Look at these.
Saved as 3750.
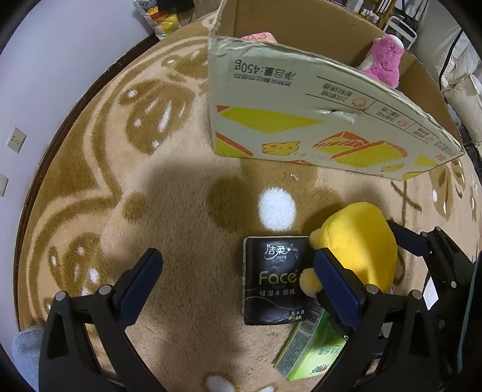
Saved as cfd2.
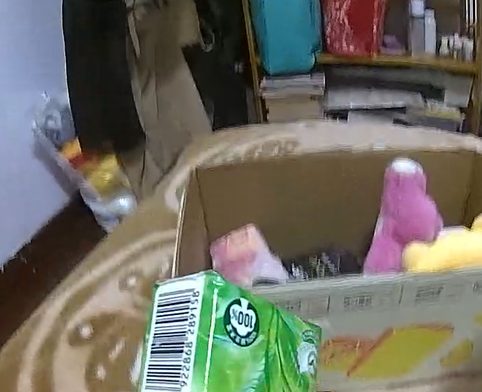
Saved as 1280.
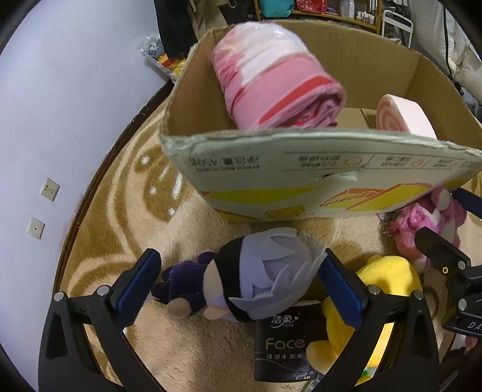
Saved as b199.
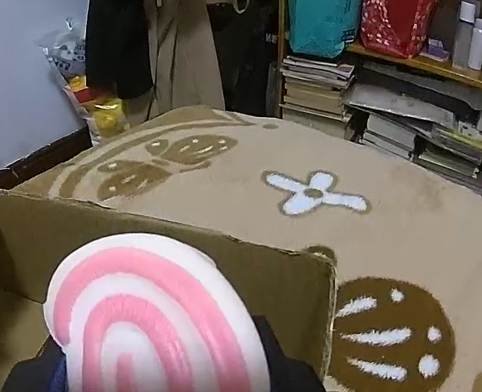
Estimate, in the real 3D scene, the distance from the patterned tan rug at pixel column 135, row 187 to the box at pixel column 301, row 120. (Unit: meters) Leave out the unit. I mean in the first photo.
0.134
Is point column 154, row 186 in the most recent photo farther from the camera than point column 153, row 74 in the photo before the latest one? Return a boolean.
false
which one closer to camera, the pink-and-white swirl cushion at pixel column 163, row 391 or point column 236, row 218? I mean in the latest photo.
pink-and-white swirl cushion at pixel column 163, row 391
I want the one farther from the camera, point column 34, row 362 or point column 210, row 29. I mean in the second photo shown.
point column 210, row 29
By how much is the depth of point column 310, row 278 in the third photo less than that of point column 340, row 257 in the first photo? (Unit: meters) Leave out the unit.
0.024
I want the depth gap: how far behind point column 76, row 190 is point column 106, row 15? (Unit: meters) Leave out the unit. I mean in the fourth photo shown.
0.525
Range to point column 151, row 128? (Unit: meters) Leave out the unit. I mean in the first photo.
0.168
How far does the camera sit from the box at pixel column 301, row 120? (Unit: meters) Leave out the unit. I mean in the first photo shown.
0.096
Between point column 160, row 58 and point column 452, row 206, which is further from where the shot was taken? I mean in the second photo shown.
point column 160, row 58
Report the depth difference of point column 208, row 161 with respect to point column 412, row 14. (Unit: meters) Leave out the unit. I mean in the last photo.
-0.416
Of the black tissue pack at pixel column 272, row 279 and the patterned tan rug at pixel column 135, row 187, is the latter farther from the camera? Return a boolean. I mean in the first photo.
true
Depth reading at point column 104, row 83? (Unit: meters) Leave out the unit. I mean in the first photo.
0.663
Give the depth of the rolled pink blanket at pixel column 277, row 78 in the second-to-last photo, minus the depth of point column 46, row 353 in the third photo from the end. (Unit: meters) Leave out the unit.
-0.274
